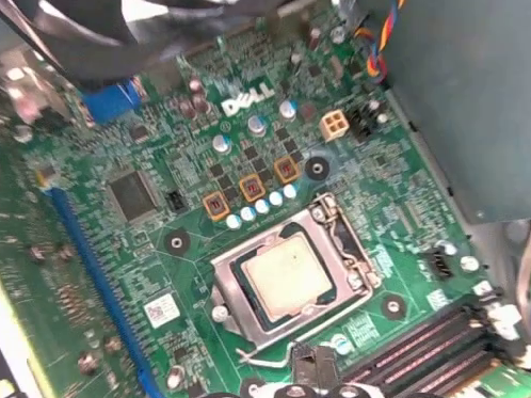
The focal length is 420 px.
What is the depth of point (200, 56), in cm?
20.9
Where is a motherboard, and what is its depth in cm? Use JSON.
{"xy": [259, 209], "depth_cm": 19.3}
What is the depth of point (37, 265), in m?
0.143
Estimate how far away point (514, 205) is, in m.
0.178
